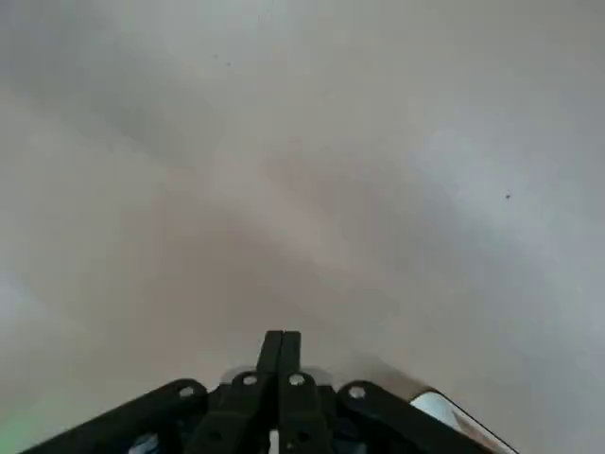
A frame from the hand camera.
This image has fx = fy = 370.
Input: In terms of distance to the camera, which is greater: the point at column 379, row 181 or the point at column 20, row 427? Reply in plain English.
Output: The more distant is the point at column 20, row 427.
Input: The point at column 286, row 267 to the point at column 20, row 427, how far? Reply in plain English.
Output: It's about 38.3 cm.
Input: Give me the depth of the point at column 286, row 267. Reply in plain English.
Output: That's 33.9 cm.
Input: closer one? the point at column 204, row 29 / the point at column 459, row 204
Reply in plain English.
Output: The point at column 204, row 29 sits closer.
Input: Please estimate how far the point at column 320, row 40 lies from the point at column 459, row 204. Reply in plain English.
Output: Approximately 17.4 cm.
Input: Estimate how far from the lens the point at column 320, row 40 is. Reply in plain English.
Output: Estimated at 26.5 cm.
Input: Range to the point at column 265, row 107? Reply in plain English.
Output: Approximately 28.4 cm.
